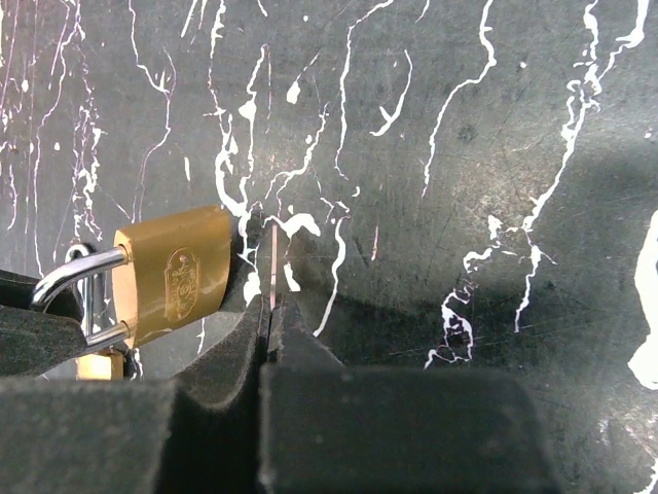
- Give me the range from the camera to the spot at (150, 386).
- Maybe 33 mm.
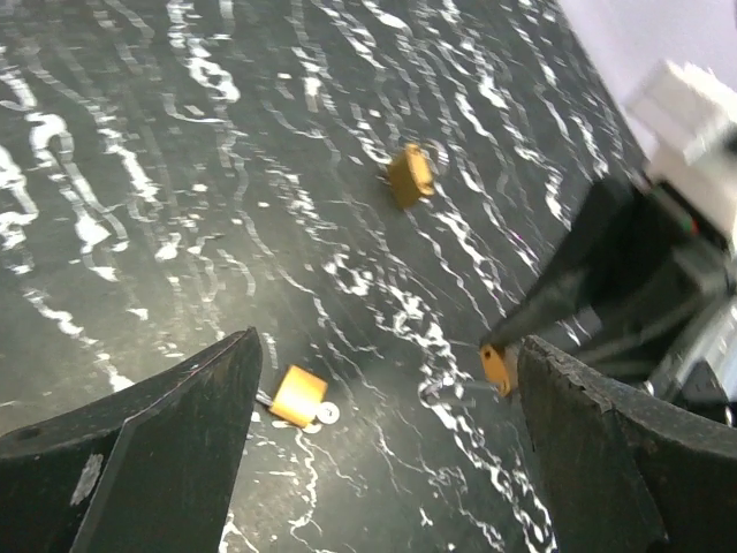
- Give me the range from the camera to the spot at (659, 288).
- Maybe 218 mm.
